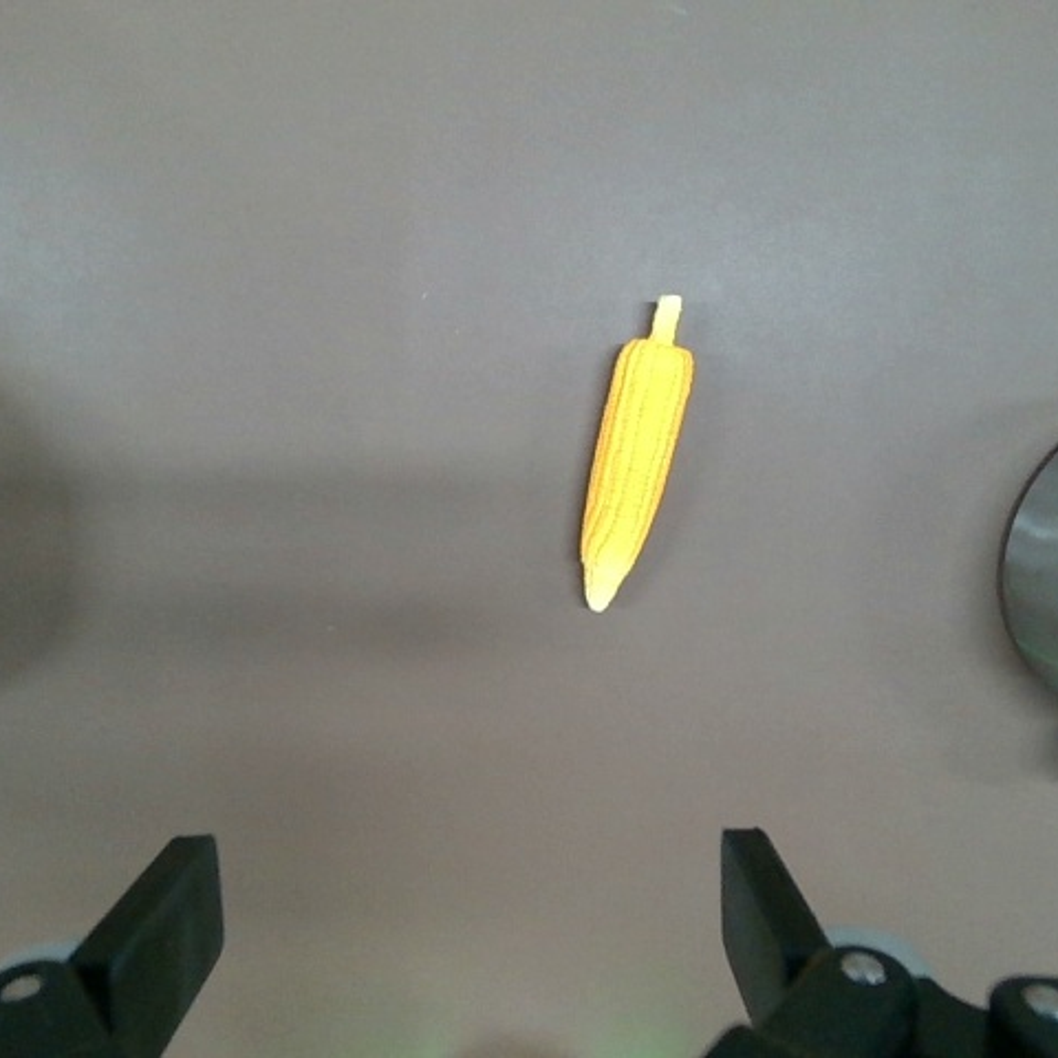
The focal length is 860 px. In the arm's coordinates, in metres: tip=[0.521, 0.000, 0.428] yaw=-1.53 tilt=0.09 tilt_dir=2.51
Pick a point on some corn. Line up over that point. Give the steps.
Corn: pixel (649, 391)
Spot straight below the gripper: (543, 502)
Error right in the image ≈ 0.067 m
Error up in the image ≈ 0.075 m
Image right, in the arm's axes = (cos(yaw), sin(yaw)) = (cos(-1.53), sin(-1.53)) = (0.041, -0.999)
Image up, in the arm's axes = (-sin(yaw), cos(yaw)) = (0.999, 0.041)
Move = error right × image right + error up × image up = 0.067 × (0.041, -0.999) + 0.075 × (0.999, 0.041) = (0.078, -0.064) m
Target = tip + move = (0.521, 0.000) + (0.078, -0.064) = (0.599, -0.064) m
Distance to move = √(0.078² + (-0.064)²) = 0.101 m
Lined up to begin with (within 0.02 m)? 0.101 ≥ 0.02, so no
